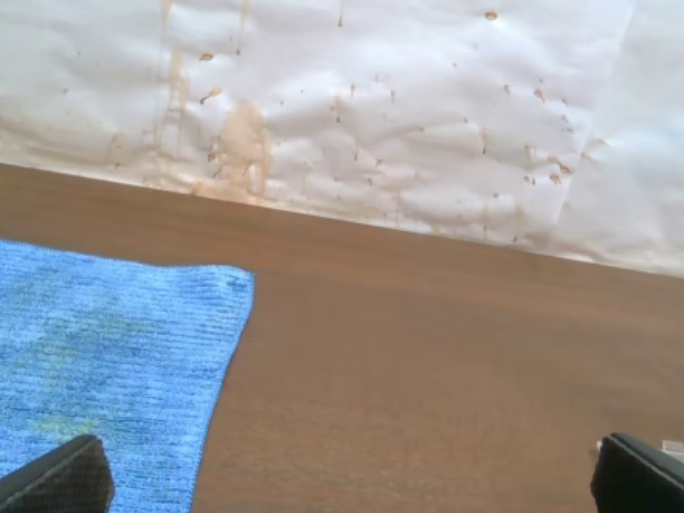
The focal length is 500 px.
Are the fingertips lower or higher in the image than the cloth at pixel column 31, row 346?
Lower
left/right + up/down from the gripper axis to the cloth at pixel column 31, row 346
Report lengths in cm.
22.1 centimetres to the left, 11.6 centimetres down
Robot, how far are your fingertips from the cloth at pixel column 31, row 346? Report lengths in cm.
Roughly 31.8 centimetres
